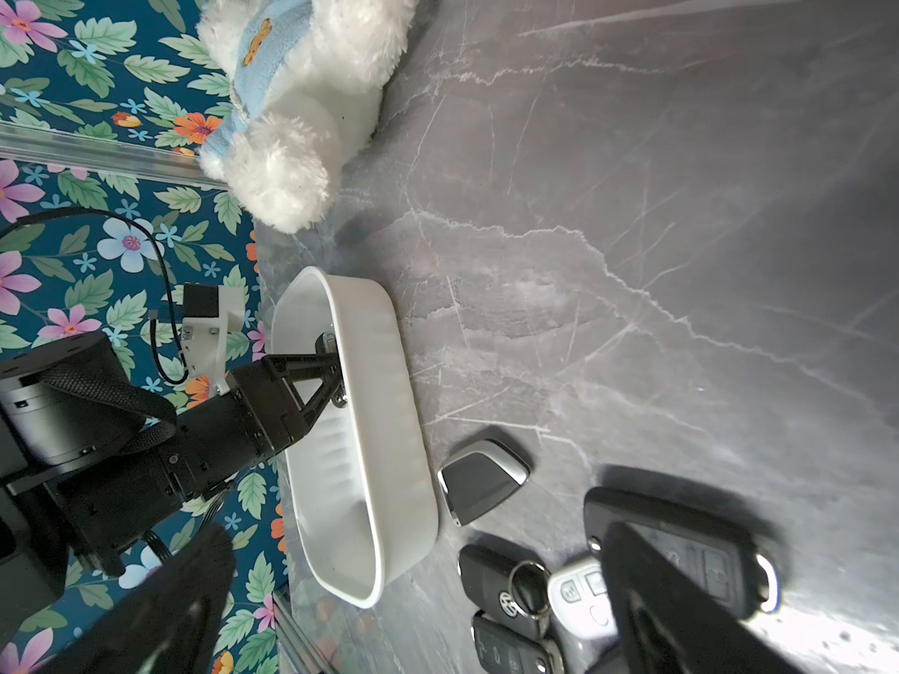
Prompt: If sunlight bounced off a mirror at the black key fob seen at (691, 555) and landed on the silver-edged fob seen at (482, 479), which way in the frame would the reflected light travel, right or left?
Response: Left

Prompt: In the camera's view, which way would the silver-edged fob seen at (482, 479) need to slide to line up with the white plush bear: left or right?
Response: Left

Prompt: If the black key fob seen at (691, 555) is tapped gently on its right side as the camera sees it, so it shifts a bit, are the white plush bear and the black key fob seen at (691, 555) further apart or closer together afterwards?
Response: Closer together

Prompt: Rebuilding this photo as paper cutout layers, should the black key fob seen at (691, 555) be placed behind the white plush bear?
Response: No

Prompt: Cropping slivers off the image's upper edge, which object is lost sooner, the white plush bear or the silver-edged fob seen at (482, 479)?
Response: The white plush bear

